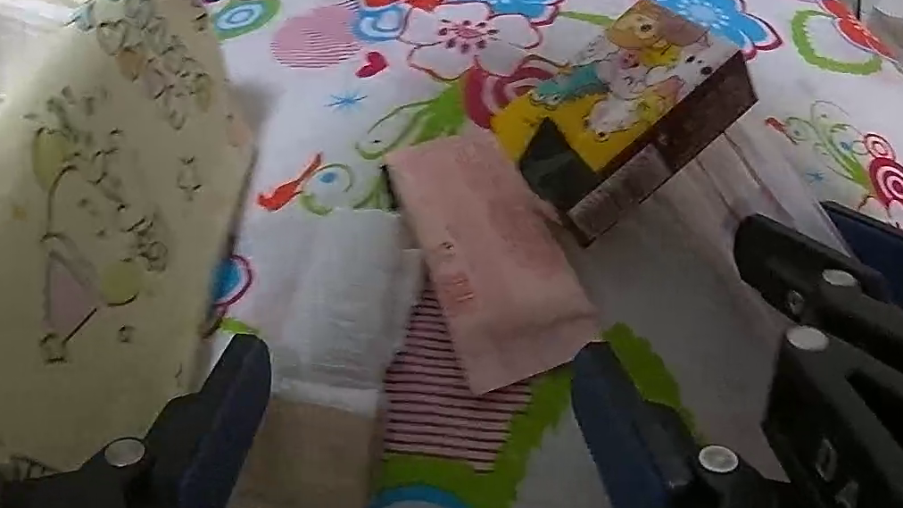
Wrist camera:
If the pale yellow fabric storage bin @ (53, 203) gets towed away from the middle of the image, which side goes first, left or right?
left
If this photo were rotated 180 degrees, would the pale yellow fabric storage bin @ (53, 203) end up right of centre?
yes
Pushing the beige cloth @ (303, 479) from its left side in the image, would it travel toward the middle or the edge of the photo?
the middle
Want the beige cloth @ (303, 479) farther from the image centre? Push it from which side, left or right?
right
